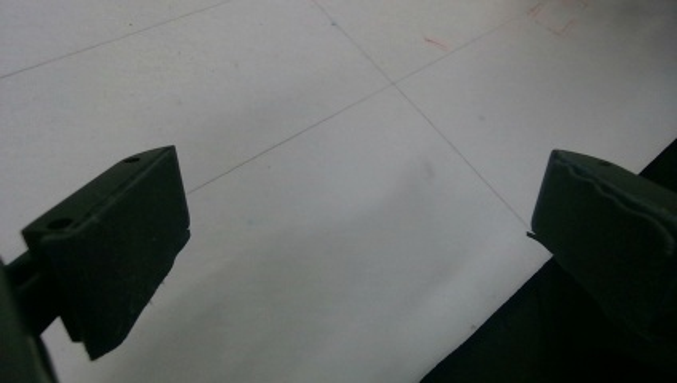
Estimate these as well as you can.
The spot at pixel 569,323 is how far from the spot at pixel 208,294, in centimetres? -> 13.1 cm
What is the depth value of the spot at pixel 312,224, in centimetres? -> 13.8 cm
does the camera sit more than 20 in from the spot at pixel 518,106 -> no
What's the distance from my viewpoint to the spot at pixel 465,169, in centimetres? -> 15.9 cm
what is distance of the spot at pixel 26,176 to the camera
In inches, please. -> 5.2 in
